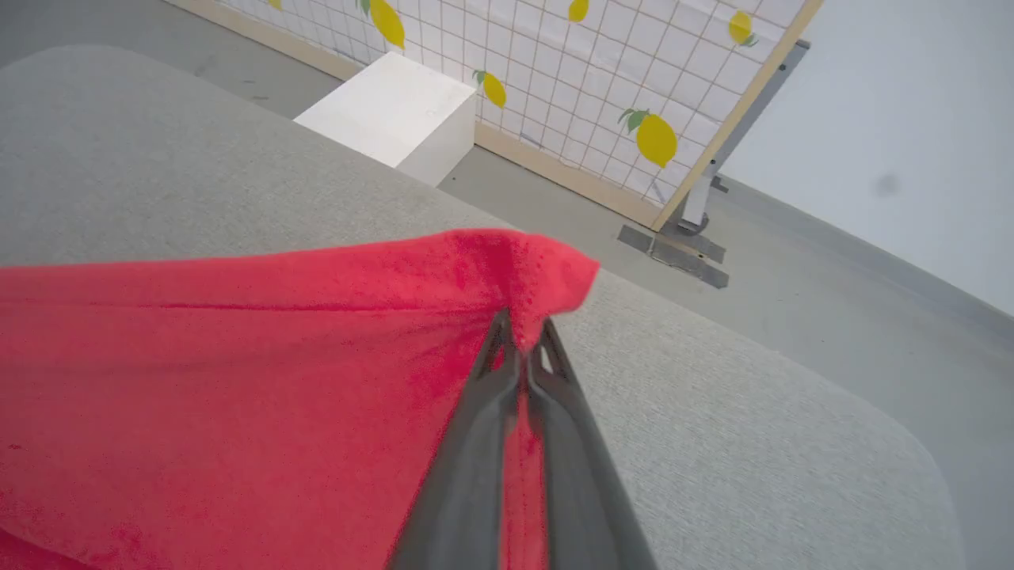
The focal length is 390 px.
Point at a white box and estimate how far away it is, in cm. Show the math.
Position in the image: (396, 115)
Opposite edges: (342, 84), (471, 148)
Size in the image = √((471 - 342)² + (148 - 84)²) = 144 px
Actual size ≈ 29.3 cm
Distance from the camera = focal length × actual size / size in the image = 390 × 29.3 / 144 = 79.4 cm
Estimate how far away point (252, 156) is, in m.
0.36
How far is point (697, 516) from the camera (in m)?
0.26
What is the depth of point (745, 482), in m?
0.28
